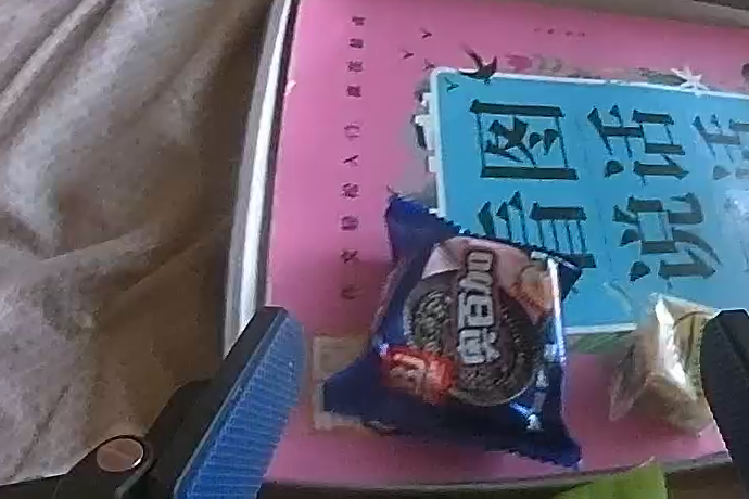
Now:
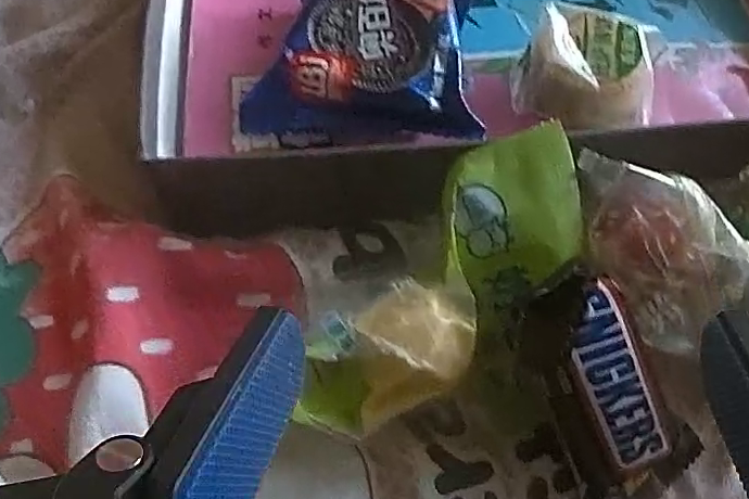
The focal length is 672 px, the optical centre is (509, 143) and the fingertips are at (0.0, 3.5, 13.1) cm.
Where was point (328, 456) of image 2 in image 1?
out of view
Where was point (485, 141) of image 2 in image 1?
[583, 476]
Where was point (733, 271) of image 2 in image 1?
out of view
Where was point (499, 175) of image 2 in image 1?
out of view
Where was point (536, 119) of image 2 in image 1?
[635, 449]
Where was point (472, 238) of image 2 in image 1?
out of view
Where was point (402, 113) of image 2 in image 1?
[498, 425]
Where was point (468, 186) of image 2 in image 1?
out of view
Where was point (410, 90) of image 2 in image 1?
[510, 407]
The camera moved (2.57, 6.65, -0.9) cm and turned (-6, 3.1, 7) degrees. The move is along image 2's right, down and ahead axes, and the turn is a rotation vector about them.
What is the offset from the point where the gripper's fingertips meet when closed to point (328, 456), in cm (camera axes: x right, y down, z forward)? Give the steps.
Match in image 1: out of view, so can't triangulate
Estimated depth ≈ 14.6 cm
Right of the camera ≈ -4.4 cm
Down from the camera ≈ 7.6 cm
Offset = (right, down, depth) − fingertips = (-4.4, 7.6, 14.6) − (0.0, 3.5, 13.1) = (-4.4, 4.1, 1.5) cm
If I closed now, would that point be between the fingertips? no
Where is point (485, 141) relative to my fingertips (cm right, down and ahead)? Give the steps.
Match in image 1: (583, 476)
Lens distortion: too large to triangulate
Estimated depth ≈ 17.1 cm
Right of the camera = (x − centre x) × depth / focal length = (485 − 509) × 17.1 / 672 = -0.6 cm
Down from the camera = (y − centre y) × depth / focal length = (141 − 143) × 17.1 / 672 = -0.1 cm
Offset = (right, down, depth) − fingertips = (-0.6, -0.1, 17.1) − (0.0, 3.5, 13.1) = (-0.6, -3.6, 4.0) cm
If I closed now, would that point be between the fingertips? no
